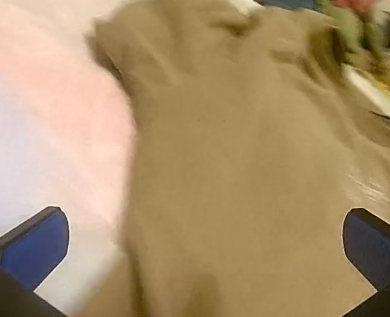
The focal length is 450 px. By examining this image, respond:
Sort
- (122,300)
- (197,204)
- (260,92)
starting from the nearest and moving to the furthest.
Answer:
(122,300), (197,204), (260,92)

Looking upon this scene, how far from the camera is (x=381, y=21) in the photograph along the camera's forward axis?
1112 millimetres

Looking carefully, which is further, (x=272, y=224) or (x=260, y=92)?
(x=260, y=92)

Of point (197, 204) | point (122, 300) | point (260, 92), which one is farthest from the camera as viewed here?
point (260, 92)

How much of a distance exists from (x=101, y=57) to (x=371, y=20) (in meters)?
1.040

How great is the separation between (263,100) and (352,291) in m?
0.178

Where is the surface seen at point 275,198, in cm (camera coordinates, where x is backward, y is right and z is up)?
(-31.1, 5.6, -2.9)

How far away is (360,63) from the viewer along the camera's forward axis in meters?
1.141

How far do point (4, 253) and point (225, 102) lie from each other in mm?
267

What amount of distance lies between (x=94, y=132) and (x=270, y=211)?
0.127m

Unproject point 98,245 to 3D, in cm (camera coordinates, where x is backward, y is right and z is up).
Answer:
(-22.9, -5.0, -4.6)

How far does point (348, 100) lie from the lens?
1.463 feet

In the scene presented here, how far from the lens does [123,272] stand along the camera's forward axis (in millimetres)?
219

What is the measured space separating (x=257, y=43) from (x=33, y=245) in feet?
1.128

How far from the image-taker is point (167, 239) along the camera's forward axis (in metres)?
0.242

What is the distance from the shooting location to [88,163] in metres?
0.266

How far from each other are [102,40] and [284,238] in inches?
7.14

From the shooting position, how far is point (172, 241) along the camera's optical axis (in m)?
0.243

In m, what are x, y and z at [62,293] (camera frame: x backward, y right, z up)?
(-0.198, -0.062, -0.064)

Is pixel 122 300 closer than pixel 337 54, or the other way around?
pixel 122 300

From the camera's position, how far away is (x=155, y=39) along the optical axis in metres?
0.346

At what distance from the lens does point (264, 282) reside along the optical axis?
0.259 meters
